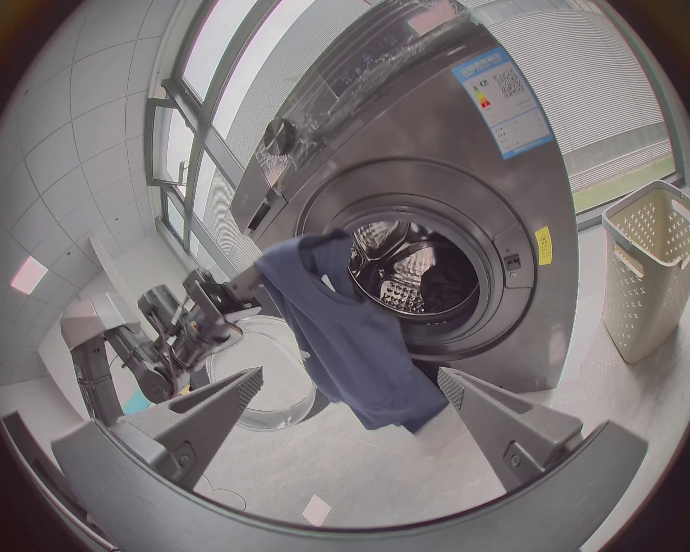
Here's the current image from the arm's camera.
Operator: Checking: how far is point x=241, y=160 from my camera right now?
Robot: about 125.5 centimetres
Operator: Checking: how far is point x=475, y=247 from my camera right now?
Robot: about 22.0 centimetres
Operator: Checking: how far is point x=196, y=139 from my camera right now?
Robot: about 118.5 centimetres
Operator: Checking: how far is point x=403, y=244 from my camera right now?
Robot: about 59.7 centimetres
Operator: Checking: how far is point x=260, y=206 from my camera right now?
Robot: about 34.5 centimetres
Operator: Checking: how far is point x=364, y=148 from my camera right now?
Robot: about 20.4 centimetres
